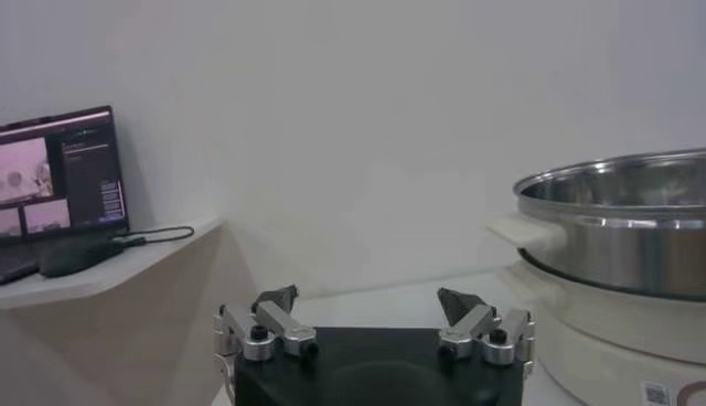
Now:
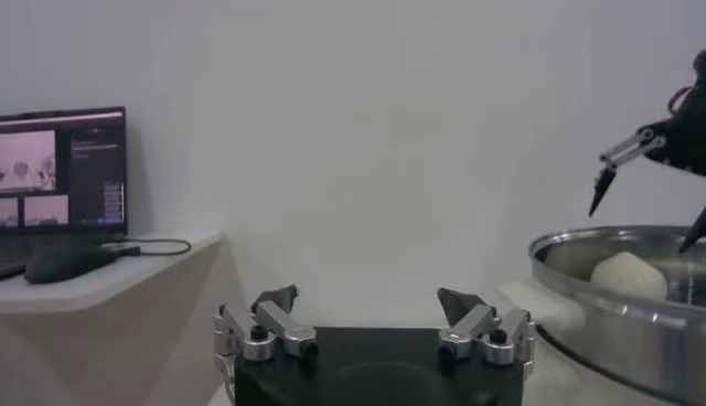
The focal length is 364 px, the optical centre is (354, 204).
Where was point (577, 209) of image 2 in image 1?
[560, 154]
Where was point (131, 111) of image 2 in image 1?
[118, 110]
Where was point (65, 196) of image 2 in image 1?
[64, 200]
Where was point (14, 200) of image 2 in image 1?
[15, 210]
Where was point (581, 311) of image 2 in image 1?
[564, 231]
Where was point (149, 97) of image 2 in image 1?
[133, 94]
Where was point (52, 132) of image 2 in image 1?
[42, 139]
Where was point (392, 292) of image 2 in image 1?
[392, 256]
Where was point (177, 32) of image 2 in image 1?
[152, 25]
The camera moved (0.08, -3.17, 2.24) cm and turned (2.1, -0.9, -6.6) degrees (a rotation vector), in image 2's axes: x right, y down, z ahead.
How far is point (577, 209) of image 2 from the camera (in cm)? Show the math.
In image 1: (560, 154)
Lens distortion: small
With the camera's turn undone = (560, 154) rotated by (-2.1, 0.9, 6.6) degrees = (571, 192)
Disparity in y = 192 - 209 = -17 px
Pixels from centre = 192 - 204 = -12 px
Depth = (focal length * move down - pixels from centre * move ahead) / disparity = (364 * (-3.17) - (-12) * 2.24) / (-17) = (-1153.88 - (-26.88)) / (-17) = -1127 / (-17) = 66.3 cm
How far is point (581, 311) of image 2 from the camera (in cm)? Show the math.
In image 1: (564, 231)
Lens distortion: small
With the camera's turn undone = (564, 231) rotated by (-2.1, 0.9, 6.6) degrees = (567, 269)
Disparity in y = 269 - 311 = -42 px
Pixels from centre = 269 - 204 = 65 px
Depth = (focal length * move down - pixels from centre * move ahead) / disparity = (364 * (-3.17) - 65 * 2.24) / (-42) = (-1153.88 - 145.6) / (-42) = -1299.48 / (-42) = 30.9 cm
